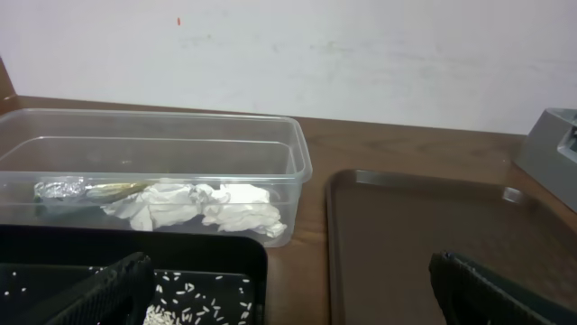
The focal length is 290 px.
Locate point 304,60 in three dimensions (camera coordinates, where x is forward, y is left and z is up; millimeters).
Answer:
(559, -27, 197)

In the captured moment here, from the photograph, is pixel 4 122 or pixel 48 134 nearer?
pixel 4 122

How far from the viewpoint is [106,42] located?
1.775 feet

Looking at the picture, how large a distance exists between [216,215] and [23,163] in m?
0.239

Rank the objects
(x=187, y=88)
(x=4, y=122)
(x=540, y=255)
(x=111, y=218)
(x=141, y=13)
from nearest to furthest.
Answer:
1. (x=111, y=218)
2. (x=4, y=122)
3. (x=540, y=255)
4. (x=141, y=13)
5. (x=187, y=88)

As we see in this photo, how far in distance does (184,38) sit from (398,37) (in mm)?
396

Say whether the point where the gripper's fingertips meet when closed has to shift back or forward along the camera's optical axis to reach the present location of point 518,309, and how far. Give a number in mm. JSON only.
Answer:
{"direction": "back", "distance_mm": 36}

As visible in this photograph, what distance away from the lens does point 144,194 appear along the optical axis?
278 millimetres

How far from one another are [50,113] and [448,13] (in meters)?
0.623

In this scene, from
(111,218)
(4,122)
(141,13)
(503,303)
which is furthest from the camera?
(141,13)

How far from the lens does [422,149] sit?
543 millimetres

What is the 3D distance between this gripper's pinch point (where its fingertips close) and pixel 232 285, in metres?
0.200

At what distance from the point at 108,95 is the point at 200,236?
48.4 cm

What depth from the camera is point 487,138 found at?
60.7cm

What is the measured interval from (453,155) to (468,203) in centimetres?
15.1

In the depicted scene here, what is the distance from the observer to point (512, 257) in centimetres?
32.9

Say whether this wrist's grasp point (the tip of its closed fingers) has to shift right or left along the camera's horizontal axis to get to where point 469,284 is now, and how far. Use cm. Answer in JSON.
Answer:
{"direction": "right", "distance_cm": 4.6}

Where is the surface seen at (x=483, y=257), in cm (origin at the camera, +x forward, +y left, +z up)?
(32.6, -21.7, -10.6)

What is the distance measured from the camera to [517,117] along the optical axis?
2.032 feet

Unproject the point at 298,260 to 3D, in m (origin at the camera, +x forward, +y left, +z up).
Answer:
(0.304, -0.009, -0.101)

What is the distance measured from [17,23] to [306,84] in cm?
53.6

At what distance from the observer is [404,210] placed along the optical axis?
15.17 inches

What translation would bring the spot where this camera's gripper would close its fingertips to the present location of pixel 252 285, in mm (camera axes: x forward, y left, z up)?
(177, 34, -80)

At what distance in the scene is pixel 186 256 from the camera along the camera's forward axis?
27.4 cm

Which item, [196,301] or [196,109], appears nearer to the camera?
[196,301]

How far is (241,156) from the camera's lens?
379 mm

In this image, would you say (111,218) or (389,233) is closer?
(111,218)
